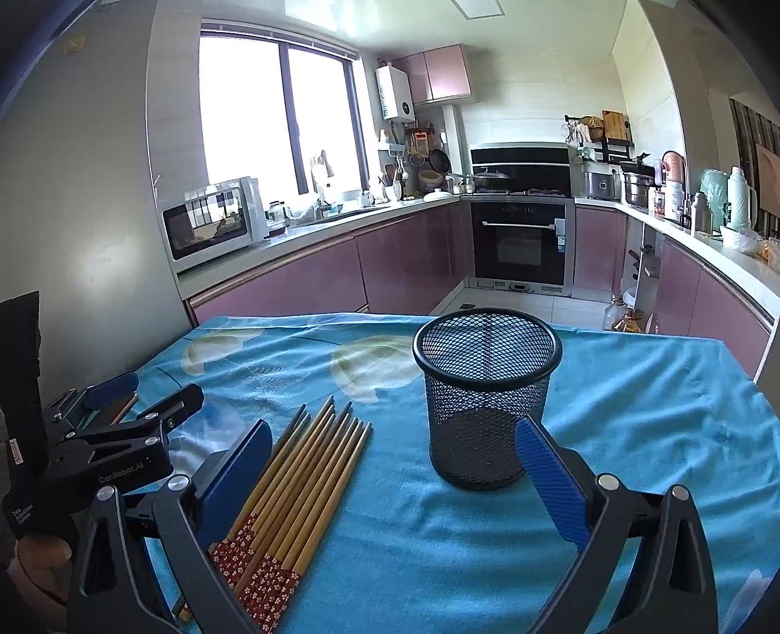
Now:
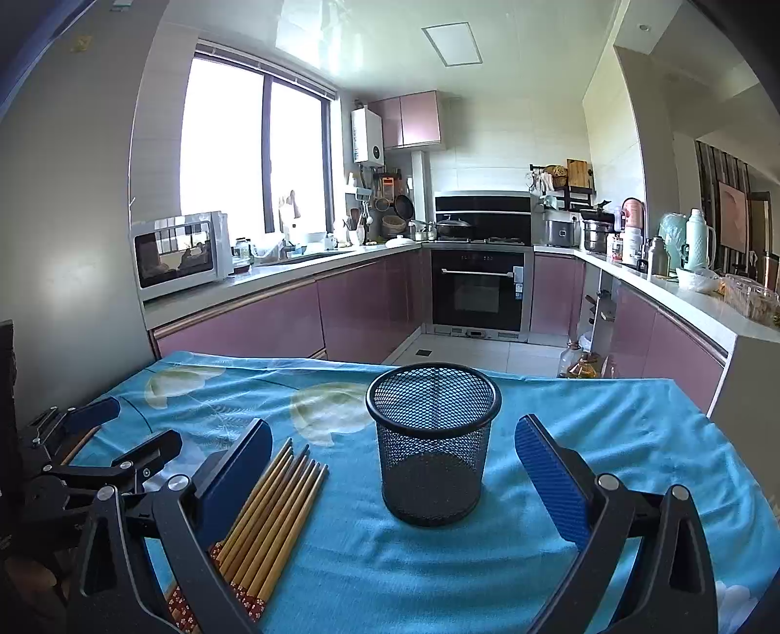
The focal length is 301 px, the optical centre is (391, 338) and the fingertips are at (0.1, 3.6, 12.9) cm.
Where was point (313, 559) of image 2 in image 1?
[354, 527]
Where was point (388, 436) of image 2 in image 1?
[437, 389]
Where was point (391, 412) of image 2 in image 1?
[440, 363]
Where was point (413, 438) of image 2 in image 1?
[463, 392]
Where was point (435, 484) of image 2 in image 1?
[487, 443]
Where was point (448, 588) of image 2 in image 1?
[497, 561]
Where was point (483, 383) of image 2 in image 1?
[540, 330]
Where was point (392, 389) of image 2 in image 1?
[440, 337]
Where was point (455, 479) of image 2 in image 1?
[507, 437]
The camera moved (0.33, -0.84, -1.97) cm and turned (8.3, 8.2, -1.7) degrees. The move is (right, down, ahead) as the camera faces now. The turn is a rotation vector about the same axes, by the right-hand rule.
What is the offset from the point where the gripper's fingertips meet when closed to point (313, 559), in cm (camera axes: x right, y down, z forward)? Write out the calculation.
Match in image 1: (354, 527)
Lens distortion: too large to triangulate
Depth by eye ≈ 16.4 cm
Right of the camera ≈ -5.5 cm
Down from the camera ≈ 15.6 cm
Offset = (right, down, depth) − fingertips = (-5.5, 15.6, 16.4) − (0.1, 3.6, 12.9) = (-5.6, 12.0, 3.5) cm
Would closing now pinch that exact spot? no
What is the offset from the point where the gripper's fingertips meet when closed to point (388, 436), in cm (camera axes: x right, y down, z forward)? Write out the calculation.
Match in image 1: (437, 389)
Lens distortion: small
Corrected for the turn = (437, 389) rotated by (-8.3, -8.2, 1.7) degrees = (392, 435)
Disparity in x = 392 − 388 = 4 px, too small to triangulate
Depth by eye ≈ 17.5 cm
Right of the camera ≈ -0.2 cm
Down from the camera ≈ 5.9 cm
Offset = (right, down, depth) − fingertips = (-0.2, 5.9, 17.5) − (0.1, 3.6, 12.9) = (-0.3, 2.3, 4.6) cm
Would closing now pinch that exact spot? no
